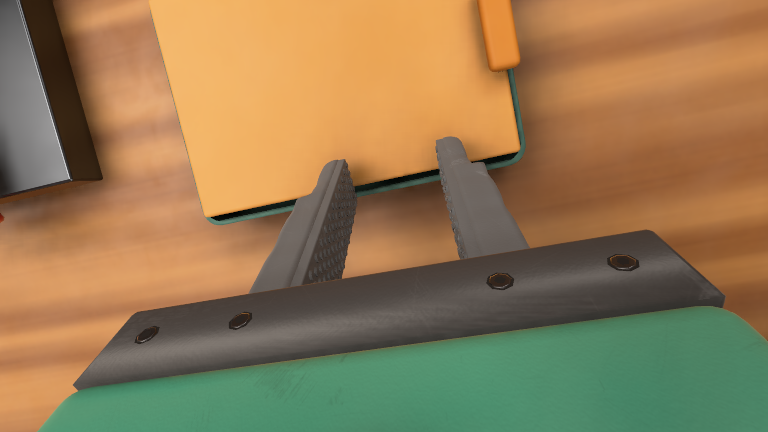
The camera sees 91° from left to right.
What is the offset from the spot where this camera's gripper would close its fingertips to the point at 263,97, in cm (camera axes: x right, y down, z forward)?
(-6.8, -4.0, 1.2)

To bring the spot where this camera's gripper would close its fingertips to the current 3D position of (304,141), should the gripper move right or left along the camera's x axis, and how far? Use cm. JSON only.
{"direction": "left", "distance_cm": 4.7}

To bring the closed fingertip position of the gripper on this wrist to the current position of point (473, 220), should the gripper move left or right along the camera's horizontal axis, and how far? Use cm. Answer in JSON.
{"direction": "right", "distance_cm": 2.0}

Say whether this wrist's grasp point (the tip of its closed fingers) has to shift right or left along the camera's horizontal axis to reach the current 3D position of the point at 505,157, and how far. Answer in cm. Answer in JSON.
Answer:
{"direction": "right", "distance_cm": 6.4}

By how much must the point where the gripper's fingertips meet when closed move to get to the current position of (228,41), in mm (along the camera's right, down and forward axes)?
(-85, -68, 10)

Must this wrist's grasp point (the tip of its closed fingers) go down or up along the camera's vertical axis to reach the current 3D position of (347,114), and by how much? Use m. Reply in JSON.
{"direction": "up", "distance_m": 0.030}

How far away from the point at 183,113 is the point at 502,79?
0.17 m

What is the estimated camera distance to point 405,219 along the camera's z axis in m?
0.24

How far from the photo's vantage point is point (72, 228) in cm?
26.4

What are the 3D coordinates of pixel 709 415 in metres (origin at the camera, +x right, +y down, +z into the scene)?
(0.035, 0.022, 0.041)

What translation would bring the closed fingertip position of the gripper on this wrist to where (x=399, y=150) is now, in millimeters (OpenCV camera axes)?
(3, -12, 7)

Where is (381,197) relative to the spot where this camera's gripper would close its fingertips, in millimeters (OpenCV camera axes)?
(-7, 10, 51)

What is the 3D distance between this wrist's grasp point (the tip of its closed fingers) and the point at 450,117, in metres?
0.04

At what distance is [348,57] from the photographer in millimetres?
188

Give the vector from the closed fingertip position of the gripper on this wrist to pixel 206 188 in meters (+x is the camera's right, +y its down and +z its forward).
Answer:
(-0.102, 0.007, 0.022)

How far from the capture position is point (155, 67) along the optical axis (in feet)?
0.80

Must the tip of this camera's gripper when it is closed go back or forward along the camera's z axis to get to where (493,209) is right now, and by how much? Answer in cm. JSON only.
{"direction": "back", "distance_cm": 7.4}

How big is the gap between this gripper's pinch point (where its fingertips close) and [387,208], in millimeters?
54

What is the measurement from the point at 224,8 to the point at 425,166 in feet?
0.43

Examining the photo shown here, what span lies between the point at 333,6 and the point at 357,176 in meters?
0.08
